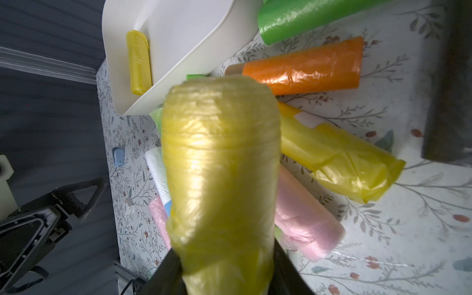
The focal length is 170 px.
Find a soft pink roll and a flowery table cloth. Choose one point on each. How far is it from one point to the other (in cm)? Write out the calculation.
Soft pink roll: at (313, 231), depth ≈ 16.3 cm
Flowery table cloth: at (404, 251), depth ≈ 15.9 cm
Gap in the image plane ≈ 8.6 cm
Depth gap = 16.3 − 15.9 = 0.4 cm
Distance = √(gap in the image plane² + depth gap²) = √(8.6² + 0.4²) = 8.6 cm
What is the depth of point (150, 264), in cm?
47.2
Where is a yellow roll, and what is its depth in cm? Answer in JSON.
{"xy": [356, 169], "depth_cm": 14.0}
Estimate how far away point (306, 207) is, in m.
0.173
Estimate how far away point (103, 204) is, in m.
0.669
